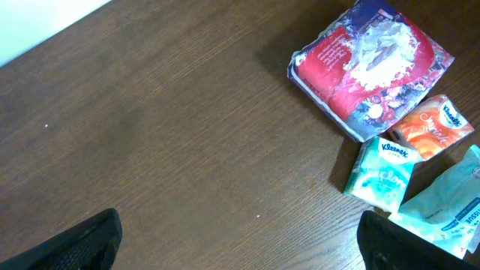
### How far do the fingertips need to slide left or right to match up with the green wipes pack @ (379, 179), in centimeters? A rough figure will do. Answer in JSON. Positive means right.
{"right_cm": 15}

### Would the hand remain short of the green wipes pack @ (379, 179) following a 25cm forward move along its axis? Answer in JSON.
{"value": false}

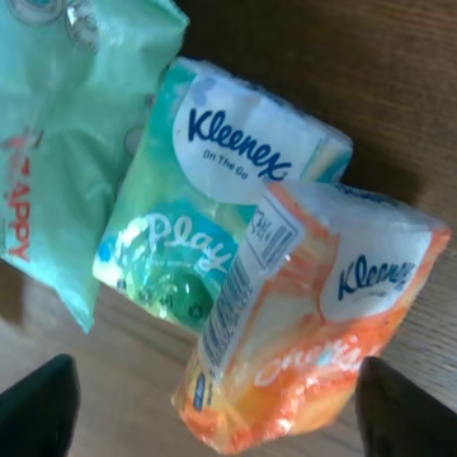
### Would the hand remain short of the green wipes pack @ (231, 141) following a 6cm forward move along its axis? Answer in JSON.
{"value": false}

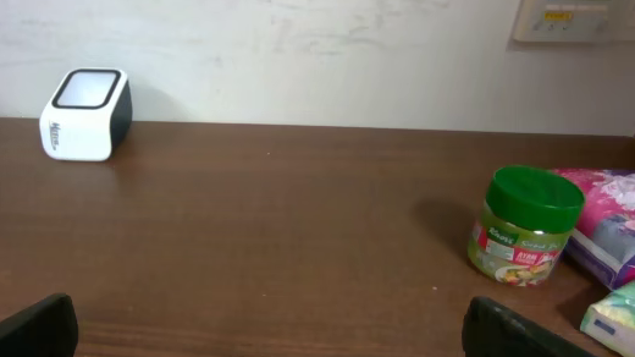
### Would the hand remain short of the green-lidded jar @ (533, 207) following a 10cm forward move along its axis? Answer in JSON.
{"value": true}

